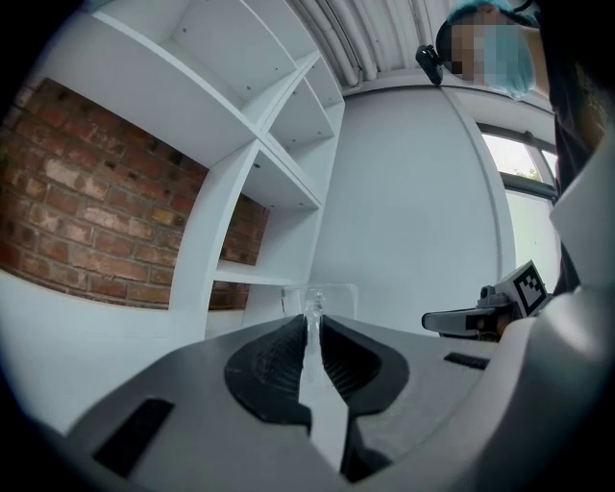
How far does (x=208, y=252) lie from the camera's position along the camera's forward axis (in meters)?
0.202

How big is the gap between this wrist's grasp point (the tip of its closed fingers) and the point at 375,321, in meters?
0.631

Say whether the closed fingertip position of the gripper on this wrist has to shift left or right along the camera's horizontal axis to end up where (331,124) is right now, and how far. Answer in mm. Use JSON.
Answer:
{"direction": "right", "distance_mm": 77}

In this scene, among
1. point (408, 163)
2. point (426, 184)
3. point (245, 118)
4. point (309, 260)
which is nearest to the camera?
point (245, 118)

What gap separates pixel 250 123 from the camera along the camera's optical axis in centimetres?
20.6

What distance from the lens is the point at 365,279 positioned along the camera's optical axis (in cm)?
65.4

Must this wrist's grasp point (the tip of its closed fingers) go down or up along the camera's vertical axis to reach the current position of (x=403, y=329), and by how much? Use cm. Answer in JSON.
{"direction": "down", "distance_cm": 31.3}

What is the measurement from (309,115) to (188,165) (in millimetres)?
460

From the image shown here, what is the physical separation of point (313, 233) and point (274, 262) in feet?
0.563

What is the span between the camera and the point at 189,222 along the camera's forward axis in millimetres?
301

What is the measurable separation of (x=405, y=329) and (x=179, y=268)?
2.702 ft

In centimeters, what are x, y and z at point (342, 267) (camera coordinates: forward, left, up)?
(72.4, -17.0, -11.3)

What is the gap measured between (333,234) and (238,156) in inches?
24.57

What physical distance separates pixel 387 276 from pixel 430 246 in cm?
23.7

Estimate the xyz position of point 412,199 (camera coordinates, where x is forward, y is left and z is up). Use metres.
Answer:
(0.618, -0.517, 0.231)

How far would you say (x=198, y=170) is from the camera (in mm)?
382

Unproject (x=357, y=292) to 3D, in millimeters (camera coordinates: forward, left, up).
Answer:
(656, -233, -225)

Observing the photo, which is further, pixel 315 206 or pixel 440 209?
pixel 440 209

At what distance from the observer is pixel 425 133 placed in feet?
2.100

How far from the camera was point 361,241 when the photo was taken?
27.75 inches

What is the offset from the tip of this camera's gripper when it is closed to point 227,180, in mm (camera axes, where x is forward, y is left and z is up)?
(127, 161, 176)

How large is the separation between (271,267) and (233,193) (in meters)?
0.322

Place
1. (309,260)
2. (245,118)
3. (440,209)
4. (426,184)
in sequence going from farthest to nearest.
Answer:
(426,184) → (440,209) → (309,260) → (245,118)

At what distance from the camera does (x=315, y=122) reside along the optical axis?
463 mm

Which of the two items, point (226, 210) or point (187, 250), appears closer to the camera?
point (226, 210)

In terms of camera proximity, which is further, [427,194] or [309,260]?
[427,194]

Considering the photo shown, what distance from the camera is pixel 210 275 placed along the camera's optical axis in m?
0.194
